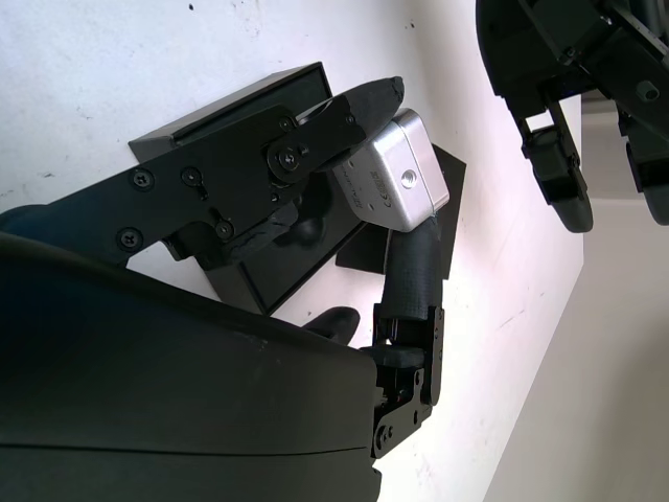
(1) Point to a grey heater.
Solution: I'd need a view that shows the grey heater, and this one doesn't.
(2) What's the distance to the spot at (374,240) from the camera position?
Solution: 10.0 in
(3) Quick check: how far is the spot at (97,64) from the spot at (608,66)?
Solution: 8.2 in
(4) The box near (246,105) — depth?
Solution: 6.5 in
